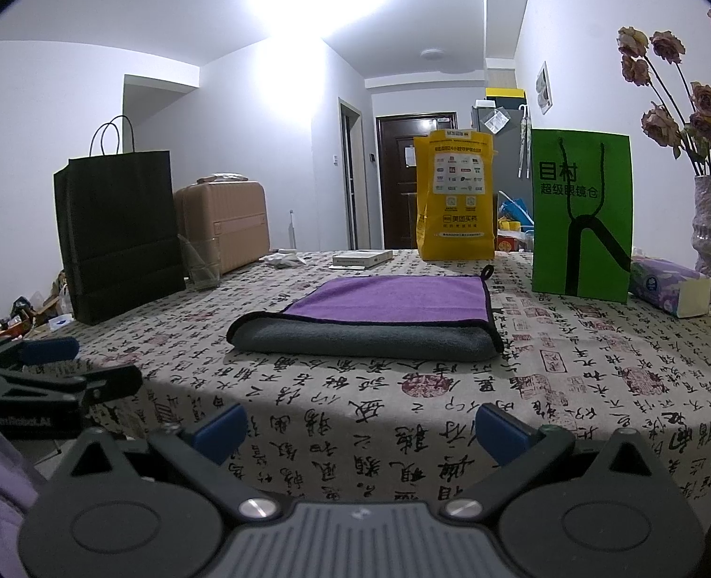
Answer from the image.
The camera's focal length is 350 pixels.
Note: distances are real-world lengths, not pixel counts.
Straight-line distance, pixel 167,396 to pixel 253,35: 3712 millimetres.
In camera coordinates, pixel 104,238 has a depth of 546 millimetres.
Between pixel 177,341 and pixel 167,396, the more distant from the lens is pixel 177,341.
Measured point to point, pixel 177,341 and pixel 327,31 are 3693 millimetres apart.
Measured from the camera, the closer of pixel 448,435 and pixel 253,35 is pixel 448,435.
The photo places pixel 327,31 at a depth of 2903 millimetres.
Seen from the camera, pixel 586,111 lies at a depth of 1274 millimetres.
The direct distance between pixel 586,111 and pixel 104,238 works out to 1917 millimetres.
